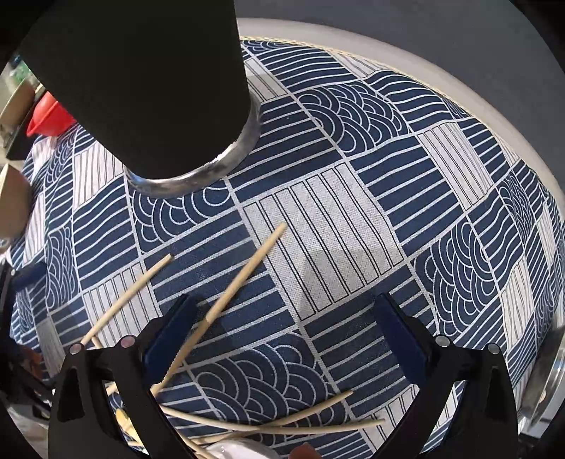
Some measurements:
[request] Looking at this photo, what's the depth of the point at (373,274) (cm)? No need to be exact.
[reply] 12 centimeters
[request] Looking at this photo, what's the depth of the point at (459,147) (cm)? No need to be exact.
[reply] 14 centimeters
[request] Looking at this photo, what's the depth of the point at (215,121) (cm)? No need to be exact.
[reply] 10 centimeters
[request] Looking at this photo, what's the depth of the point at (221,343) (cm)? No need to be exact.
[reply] 11 centimeters
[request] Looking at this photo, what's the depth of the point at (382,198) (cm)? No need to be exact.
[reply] 13 centimeters
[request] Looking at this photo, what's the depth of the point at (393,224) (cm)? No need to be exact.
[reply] 12 centimeters
